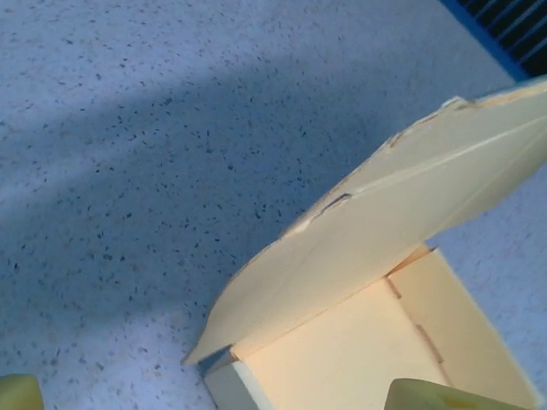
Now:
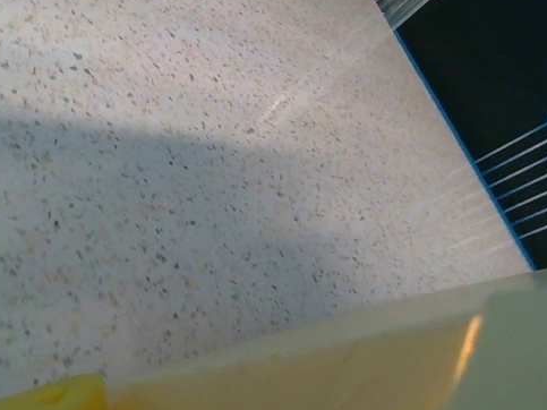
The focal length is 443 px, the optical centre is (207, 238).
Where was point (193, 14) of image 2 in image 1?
[85, 6]
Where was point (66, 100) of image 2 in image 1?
out of view
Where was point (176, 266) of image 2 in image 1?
[122, 259]
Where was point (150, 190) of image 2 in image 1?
[84, 204]
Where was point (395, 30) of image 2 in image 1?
out of view
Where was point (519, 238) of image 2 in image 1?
[518, 64]
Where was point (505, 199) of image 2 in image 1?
[495, 27]
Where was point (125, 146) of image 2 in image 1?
[53, 176]
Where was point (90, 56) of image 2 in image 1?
[0, 107]
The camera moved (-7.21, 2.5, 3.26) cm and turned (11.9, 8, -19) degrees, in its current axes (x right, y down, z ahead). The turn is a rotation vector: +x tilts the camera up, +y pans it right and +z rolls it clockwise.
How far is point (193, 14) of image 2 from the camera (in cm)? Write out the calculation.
Match in image 1: (85, 6)
Lens distortion: small
With the camera's turn undone = (85, 6) rotated by (-11.9, -8, 19) degrees = (96, 72)
Parallax in x = 96 − 193 = -97 px
Pixels from centre = 96 − 207 = -111 px
Depth = (focal length × move right − pixels from centre × move ahead) / parallax = (443 × (-7.21) − (-111) × 3.26) / (-97) = (-3194.03 − (-361.86)) / (-97) = -2832.17 / (-97) = 29.2 cm
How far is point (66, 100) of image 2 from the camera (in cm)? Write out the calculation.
Match in image 1: out of view, so can't triangulate
Estimated depth ≈ 19.2 cm
